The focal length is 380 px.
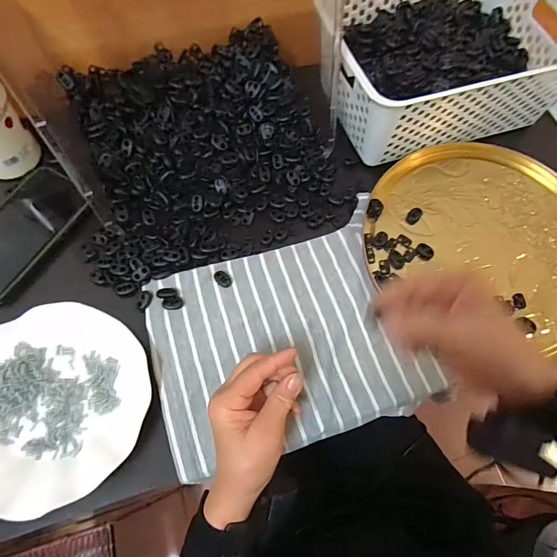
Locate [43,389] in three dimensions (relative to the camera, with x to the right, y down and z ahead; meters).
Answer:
(-0.230, 0.110, 0.378)

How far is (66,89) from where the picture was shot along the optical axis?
439 millimetres

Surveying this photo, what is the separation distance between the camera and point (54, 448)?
0.354m

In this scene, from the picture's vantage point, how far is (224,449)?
0.306 m

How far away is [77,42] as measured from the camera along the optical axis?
1.539ft

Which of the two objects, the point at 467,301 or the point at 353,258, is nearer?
the point at 467,301

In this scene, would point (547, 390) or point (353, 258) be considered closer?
point (547, 390)

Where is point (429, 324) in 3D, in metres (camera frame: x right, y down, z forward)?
(0.119, 0.037, 0.289)

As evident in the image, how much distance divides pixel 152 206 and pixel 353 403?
0.316 meters

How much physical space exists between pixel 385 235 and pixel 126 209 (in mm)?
301

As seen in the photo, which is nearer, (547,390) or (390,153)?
(547,390)

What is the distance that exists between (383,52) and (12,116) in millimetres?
447

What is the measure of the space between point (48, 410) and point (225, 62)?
1.437 feet

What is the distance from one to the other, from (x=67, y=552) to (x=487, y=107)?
0.984 m

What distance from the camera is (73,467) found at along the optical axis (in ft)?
1.133

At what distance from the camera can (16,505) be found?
32.3cm

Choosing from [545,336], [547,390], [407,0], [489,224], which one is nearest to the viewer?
[547,390]

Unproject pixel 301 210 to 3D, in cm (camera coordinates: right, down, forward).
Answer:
(2.9, -8.2, 47.2)

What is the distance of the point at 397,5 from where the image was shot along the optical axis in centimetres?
52.2

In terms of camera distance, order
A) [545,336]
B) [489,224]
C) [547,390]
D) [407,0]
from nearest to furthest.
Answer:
1. [547,390]
2. [545,336]
3. [489,224]
4. [407,0]

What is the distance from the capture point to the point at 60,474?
0.341 meters

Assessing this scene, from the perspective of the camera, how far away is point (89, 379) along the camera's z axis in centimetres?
38.2

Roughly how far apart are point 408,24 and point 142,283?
0.467 metres
